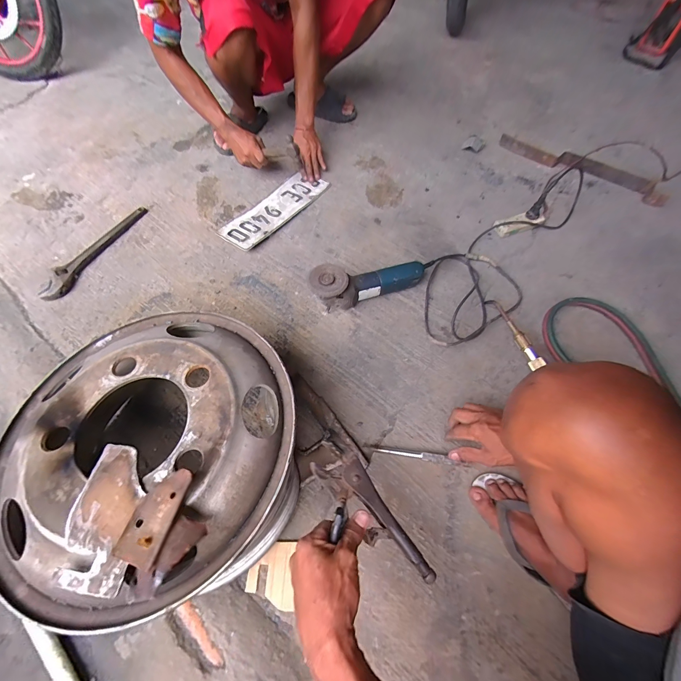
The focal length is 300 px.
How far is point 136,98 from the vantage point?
1373 mm

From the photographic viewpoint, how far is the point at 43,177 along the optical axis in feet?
3.560

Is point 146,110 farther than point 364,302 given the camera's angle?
Yes

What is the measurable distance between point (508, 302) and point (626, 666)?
632 mm

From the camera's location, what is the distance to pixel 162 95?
1.362 m

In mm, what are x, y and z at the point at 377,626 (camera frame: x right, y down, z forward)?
(58, 449, 472)

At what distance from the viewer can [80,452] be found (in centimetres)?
59.8

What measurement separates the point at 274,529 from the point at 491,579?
36.6 cm

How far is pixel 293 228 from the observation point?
3.007 ft

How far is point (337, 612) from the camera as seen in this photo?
0.929 ft

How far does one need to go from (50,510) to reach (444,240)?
96.7cm

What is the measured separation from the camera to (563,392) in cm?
23.0

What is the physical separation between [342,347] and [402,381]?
15.7 centimetres

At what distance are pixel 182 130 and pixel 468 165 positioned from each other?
44.28 inches

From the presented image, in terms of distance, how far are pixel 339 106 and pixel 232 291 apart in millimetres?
884

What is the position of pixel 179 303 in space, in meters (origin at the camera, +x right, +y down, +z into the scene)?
(-0.423, -0.098, 0.789)

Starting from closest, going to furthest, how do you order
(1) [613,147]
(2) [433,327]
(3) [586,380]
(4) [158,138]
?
1. (3) [586,380]
2. (2) [433,327]
3. (1) [613,147]
4. (4) [158,138]

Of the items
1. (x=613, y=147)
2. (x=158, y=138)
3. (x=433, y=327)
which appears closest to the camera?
(x=433, y=327)

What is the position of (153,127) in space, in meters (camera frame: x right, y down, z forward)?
(-0.780, -0.888, 1.252)

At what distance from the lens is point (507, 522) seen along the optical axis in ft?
1.597

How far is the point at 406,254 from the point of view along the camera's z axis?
0.845 metres

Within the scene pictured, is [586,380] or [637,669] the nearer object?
[586,380]

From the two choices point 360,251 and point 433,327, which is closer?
point 433,327
